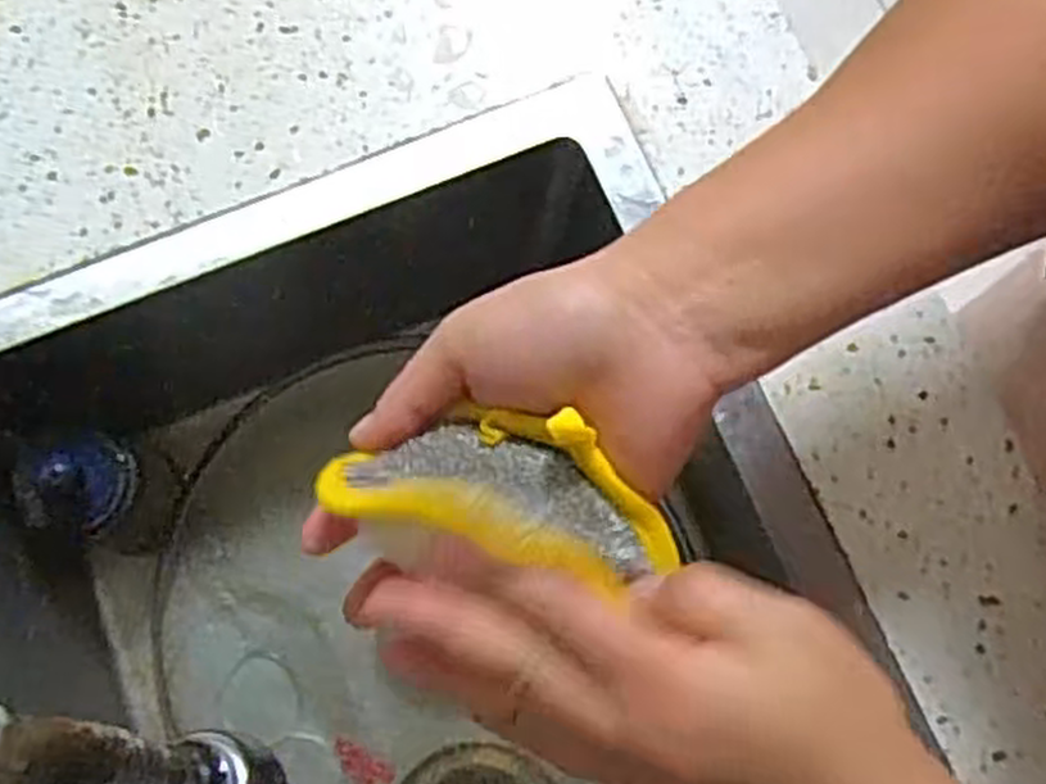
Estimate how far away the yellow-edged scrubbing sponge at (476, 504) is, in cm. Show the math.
Opposite edges: (314, 481), (670, 525)
Actual size ≈ 11.0 cm
Size in the image = √((670 − 314)² + (525 − 481)²) = 359 px
Focal length ≈ 1020 px
Distance from the camera = focal length × actual size / size in the image = 1020 × 11.0 / 359 = 31.3 cm
